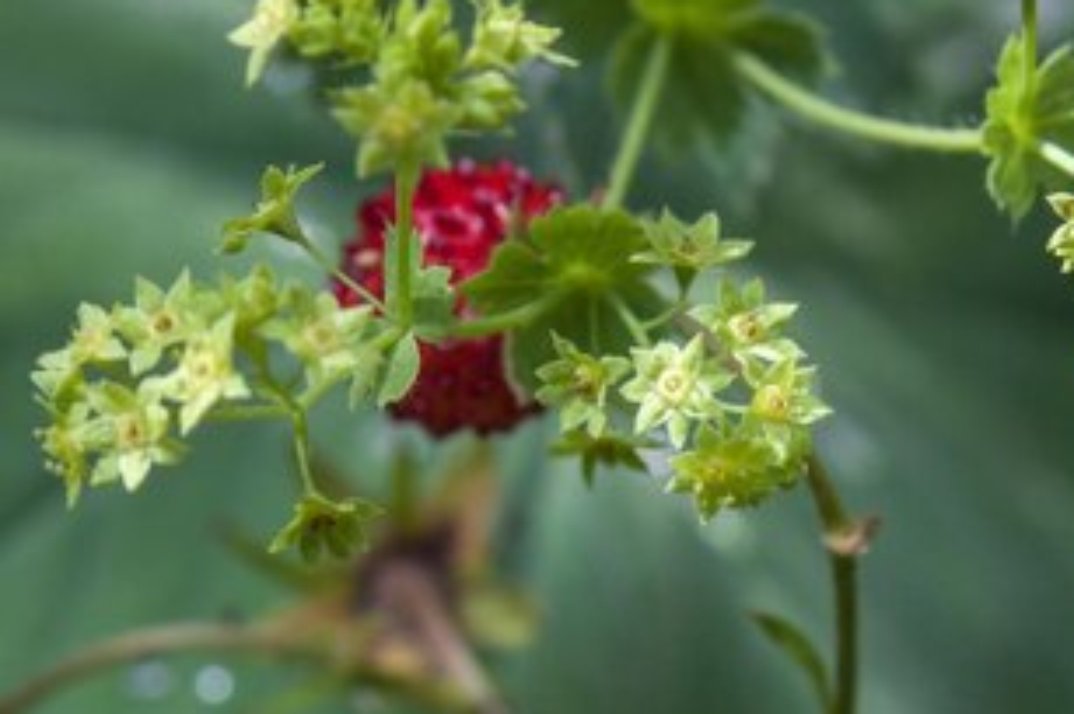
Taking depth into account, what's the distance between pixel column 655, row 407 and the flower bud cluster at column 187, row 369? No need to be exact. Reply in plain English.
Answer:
About 2 cm, straight-line.
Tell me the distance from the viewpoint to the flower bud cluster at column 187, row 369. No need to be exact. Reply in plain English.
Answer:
The flower bud cluster at column 187, row 369 sits about 17 cm away.
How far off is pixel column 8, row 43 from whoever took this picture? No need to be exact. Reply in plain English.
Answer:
Estimated at 28 cm.
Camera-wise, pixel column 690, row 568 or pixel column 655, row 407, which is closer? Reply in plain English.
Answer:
Going with pixel column 655, row 407.
